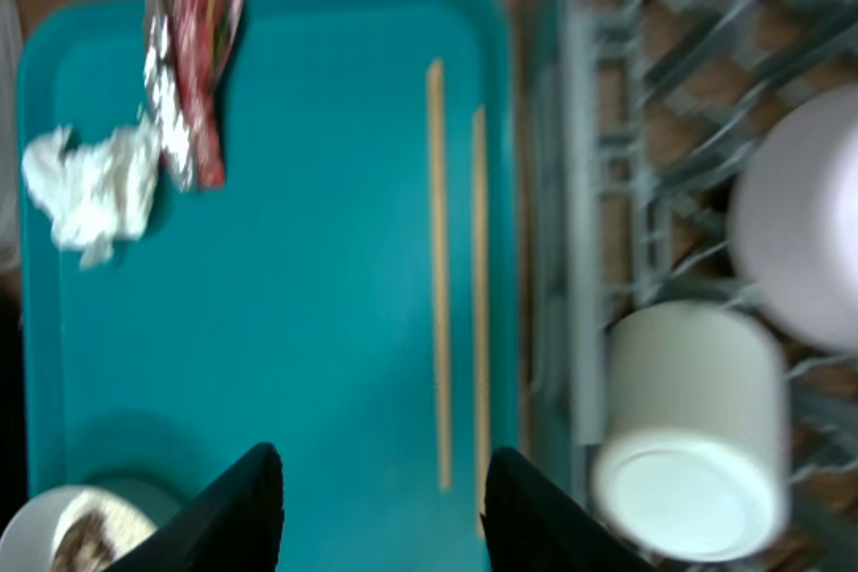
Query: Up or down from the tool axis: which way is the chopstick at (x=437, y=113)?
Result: up
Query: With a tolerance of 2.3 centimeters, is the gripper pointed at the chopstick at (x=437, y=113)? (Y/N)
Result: N
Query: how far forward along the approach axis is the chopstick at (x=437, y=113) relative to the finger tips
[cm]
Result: 23.3 centimeters
